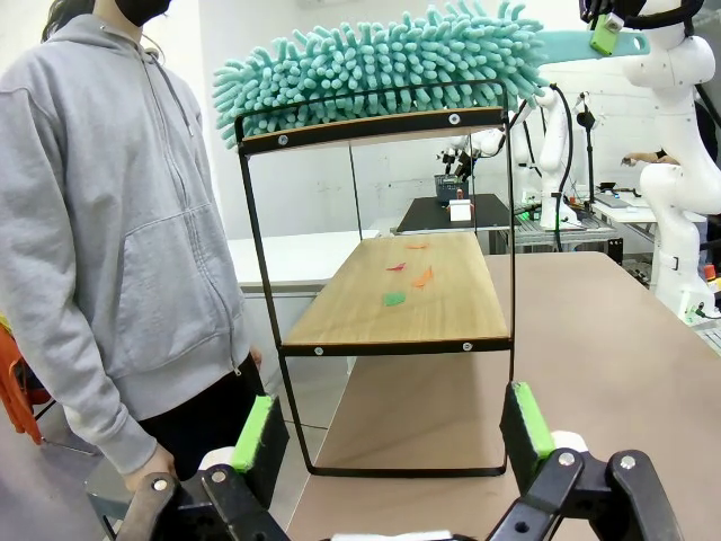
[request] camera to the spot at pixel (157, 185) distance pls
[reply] Roughly 48 cm from the viewpoint.
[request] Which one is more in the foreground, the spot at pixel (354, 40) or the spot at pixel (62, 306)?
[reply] The spot at pixel (354, 40) is the nearer one.
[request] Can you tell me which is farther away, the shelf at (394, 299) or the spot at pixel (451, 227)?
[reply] Farther: the spot at pixel (451, 227)
